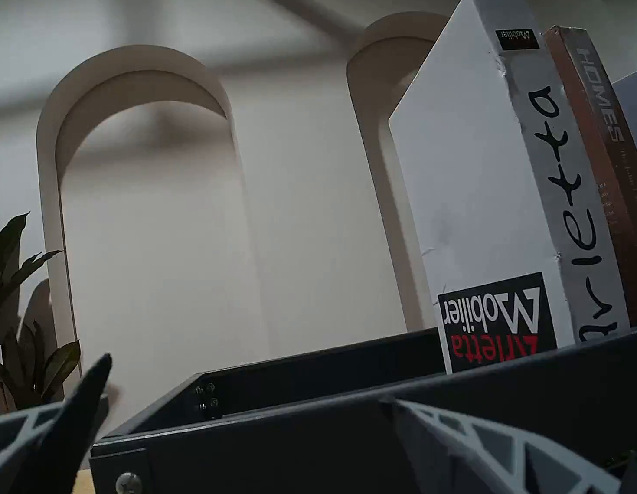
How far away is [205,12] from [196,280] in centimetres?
115.7

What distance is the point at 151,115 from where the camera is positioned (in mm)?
1821

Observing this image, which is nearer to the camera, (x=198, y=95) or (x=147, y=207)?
(x=147, y=207)

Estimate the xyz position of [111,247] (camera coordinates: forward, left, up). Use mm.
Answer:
(1661, 857, 6)

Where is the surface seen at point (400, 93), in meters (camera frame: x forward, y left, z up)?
(2.069, -0.392, 0.724)

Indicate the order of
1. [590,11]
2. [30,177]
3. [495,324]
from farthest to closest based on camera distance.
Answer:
[590,11]
[30,177]
[495,324]

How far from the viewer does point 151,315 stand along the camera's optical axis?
64.25 inches

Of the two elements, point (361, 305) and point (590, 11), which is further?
point (590, 11)

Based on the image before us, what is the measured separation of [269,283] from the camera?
5.120 feet

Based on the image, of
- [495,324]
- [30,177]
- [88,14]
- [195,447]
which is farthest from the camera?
[88,14]

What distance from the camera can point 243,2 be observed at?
5.950ft

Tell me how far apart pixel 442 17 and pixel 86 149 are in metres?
1.73

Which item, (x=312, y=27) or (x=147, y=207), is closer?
(x=147, y=207)

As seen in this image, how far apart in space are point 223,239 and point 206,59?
2.457 feet

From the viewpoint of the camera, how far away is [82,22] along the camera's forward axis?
1.66 m

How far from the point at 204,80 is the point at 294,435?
190.4cm

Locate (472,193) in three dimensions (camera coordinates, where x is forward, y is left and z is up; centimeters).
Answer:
(30.1, -10.5, 3.7)

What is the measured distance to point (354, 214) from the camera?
5.510 ft

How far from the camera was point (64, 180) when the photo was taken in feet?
5.53

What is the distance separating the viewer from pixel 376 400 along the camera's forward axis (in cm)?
17.8

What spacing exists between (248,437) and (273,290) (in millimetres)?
1399

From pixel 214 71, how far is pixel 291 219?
2.293 ft

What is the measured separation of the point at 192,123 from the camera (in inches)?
72.70
